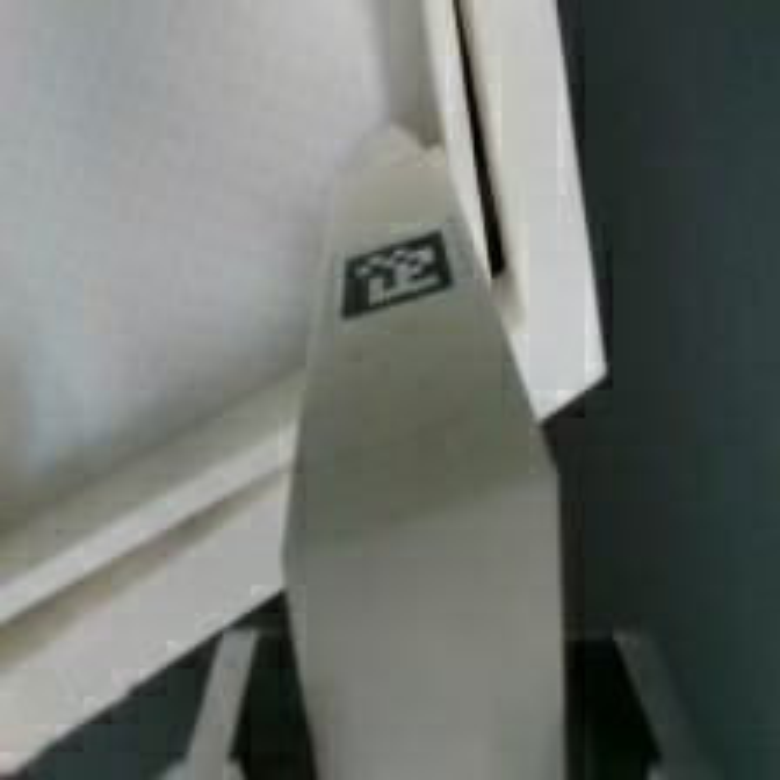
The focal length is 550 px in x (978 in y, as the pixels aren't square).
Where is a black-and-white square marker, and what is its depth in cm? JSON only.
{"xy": [402, 273], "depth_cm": 11.2}
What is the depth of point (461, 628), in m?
0.070
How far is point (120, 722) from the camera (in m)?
0.232
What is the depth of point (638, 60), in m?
0.179
